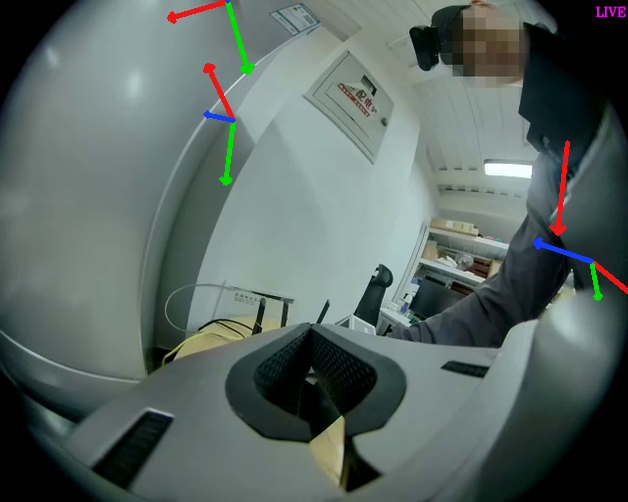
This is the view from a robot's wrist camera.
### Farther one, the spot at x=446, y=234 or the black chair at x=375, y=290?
spot at x=446, y=234

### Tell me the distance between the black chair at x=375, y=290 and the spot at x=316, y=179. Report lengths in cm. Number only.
101.4

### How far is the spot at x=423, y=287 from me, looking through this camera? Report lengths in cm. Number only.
136.2

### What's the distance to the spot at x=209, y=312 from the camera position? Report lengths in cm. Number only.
47.6

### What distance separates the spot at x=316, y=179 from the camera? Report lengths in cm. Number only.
57.3

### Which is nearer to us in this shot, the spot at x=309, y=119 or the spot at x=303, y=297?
spot at x=309, y=119

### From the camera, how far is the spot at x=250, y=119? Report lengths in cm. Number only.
51.9

